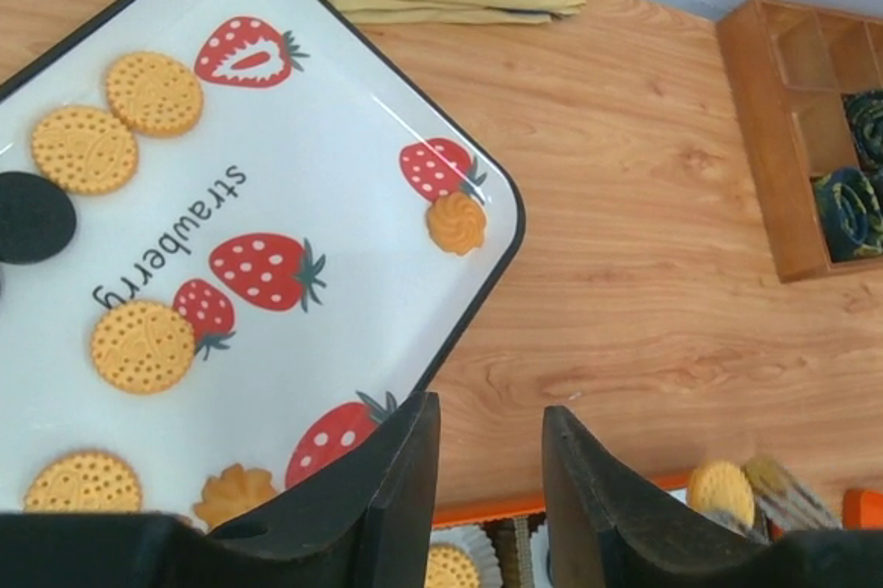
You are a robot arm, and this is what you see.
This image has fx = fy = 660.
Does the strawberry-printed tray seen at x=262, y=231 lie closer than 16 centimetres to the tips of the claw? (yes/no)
No.
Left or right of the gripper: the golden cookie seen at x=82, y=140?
Left.
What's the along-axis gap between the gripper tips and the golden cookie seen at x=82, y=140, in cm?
20.6 centimetres.
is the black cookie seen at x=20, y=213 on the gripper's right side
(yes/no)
No.
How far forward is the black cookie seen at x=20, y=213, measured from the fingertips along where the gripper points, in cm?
16.1 centimetres.
